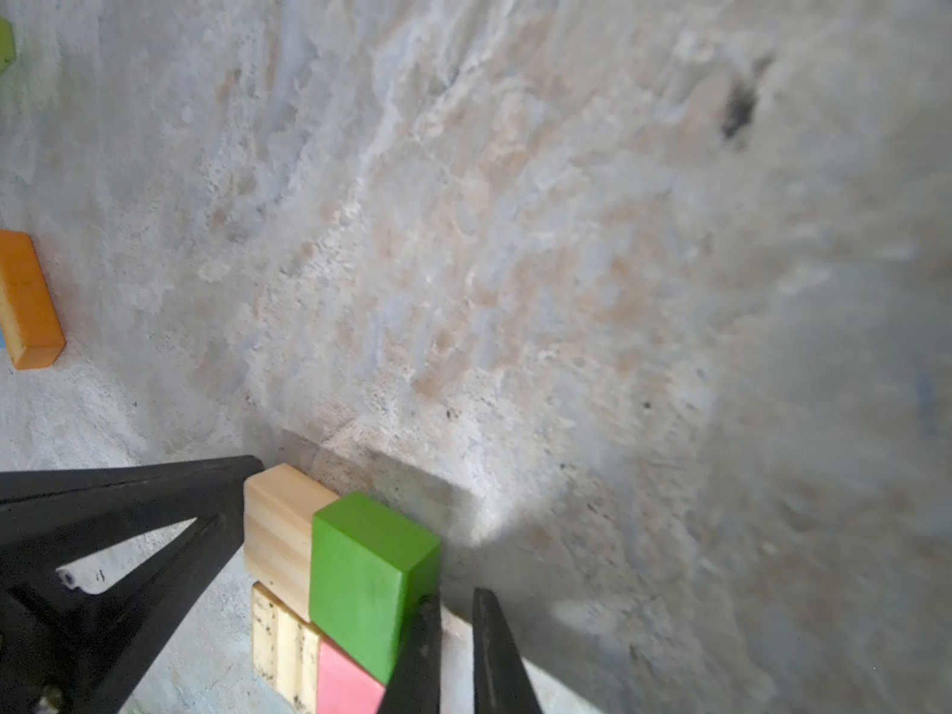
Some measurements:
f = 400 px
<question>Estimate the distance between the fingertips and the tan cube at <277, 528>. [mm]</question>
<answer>Approx. 52 mm</answer>
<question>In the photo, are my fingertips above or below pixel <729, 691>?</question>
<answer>Above</answer>
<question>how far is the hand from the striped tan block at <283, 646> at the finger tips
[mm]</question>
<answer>Approx. 57 mm</answer>
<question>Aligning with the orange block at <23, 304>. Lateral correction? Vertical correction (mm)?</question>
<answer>Left by 206 mm; up by 34 mm</answer>
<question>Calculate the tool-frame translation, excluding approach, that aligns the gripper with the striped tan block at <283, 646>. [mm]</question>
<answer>Left by 49 mm; down by 28 mm</answer>
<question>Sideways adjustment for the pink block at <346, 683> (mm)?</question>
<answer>Left by 27 mm</answer>
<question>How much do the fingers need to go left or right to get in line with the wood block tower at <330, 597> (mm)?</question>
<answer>Left by 30 mm</answer>
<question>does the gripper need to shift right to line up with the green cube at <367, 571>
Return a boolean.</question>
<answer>False</answer>
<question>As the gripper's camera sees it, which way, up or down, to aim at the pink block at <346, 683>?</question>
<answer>Down</answer>
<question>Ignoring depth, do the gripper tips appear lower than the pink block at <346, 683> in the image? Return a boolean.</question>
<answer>False</answer>
